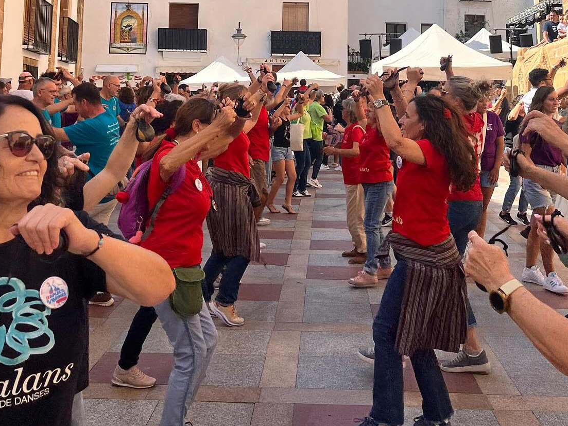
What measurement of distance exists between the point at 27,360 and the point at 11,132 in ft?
1.89

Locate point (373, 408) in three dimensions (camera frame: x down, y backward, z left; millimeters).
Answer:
(1029, -3805, -472)

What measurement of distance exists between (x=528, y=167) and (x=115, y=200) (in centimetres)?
450

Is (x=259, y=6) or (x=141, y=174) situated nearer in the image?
(x=141, y=174)

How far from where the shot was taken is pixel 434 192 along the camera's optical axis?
4.01m

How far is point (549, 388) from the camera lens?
4.59 metres

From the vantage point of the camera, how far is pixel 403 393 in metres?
4.38

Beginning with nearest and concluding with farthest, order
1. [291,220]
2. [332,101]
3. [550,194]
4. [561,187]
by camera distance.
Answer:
[561,187]
[550,194]
[291,220]
[332,101]

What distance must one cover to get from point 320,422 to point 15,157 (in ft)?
9.00

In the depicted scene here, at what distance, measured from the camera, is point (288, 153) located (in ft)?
40.1

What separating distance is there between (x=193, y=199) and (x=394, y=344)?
4.28ft

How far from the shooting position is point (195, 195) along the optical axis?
3.86 meters

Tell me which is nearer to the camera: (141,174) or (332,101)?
(141,174)

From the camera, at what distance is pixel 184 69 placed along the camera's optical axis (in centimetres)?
3582

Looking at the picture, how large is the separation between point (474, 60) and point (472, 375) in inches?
397

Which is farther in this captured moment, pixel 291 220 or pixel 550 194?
pixel 291 220

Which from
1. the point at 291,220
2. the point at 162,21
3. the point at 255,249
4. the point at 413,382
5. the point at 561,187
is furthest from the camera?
the point at 162,21

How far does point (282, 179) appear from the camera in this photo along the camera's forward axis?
39.5 ft

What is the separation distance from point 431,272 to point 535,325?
1948 mm

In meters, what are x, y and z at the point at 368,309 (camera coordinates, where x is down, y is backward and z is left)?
(0.86, -6.44, -0.75)

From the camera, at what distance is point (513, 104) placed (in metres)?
21.9

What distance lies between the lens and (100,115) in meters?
6.28

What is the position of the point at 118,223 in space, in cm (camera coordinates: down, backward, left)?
(6, -394, 90)
